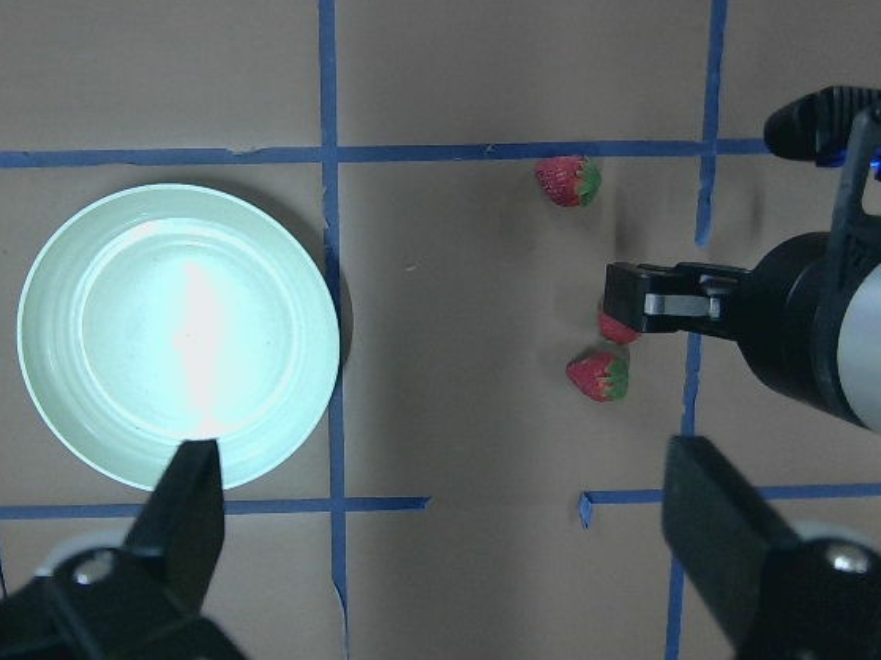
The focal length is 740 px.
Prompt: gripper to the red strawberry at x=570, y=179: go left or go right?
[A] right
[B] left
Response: [A] right

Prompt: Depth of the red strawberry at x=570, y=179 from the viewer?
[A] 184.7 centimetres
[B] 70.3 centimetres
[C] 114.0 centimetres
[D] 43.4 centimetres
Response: [D] 43.4 centimetres

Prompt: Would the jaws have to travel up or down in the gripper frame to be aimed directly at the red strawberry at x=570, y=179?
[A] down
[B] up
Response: [B] up

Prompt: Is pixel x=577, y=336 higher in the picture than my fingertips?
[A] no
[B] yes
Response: [B] yes

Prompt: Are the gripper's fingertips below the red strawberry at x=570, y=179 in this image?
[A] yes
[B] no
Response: [A] yes

